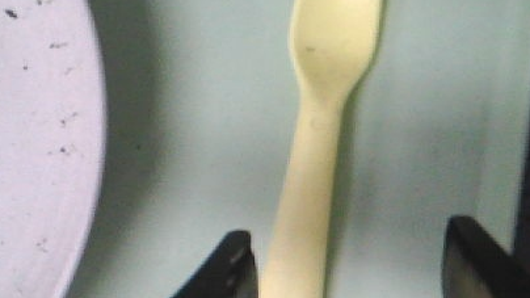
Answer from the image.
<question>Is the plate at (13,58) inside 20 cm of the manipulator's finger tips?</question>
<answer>yes</answer>
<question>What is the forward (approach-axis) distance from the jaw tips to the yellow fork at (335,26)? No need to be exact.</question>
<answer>about 8 cm</answer>
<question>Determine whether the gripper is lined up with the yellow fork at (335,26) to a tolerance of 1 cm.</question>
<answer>no</answer>
